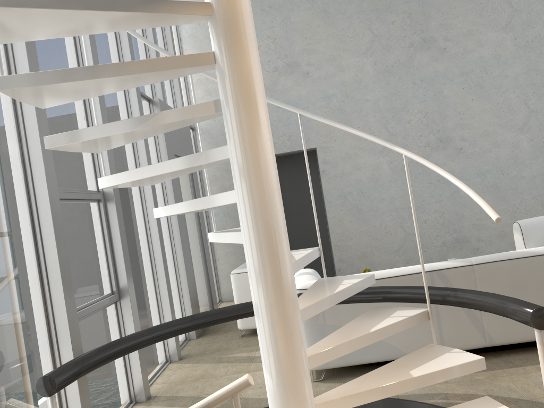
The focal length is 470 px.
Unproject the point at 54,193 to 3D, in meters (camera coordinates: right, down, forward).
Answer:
(-1.26, -0.06, 2.72)

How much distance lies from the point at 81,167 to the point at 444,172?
244 cm

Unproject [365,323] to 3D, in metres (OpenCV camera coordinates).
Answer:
(0.50, 0.64, 2.53)

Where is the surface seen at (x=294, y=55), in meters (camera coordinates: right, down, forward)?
(0.33, -2.25, 7.13)

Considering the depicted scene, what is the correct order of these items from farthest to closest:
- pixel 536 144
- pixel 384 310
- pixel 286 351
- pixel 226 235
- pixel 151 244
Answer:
pixel 536 144, pixel 151 244, pixel 384 310, pixel 226 235, pixel 286 351

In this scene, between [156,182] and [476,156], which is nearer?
[156,182]

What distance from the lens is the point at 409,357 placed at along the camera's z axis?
2484 mm

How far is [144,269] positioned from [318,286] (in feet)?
6.92

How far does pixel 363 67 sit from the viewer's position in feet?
23.1

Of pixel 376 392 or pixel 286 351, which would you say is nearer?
pixel 286 351

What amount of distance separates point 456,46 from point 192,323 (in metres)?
5.99

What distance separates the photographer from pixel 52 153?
9.09 ft

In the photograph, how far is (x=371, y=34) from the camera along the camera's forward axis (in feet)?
23.1

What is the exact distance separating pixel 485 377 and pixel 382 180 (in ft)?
14.0

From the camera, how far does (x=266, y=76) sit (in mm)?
7155

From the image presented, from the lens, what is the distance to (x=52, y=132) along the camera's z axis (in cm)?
304

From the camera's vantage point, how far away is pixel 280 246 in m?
1.99

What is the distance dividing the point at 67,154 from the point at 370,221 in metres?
4.84

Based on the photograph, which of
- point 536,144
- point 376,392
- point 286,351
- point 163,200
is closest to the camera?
point 286,351

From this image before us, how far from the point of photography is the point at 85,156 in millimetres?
3454

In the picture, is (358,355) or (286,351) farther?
(358,355)

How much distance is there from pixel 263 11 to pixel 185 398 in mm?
5722

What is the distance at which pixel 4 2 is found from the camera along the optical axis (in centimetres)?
167
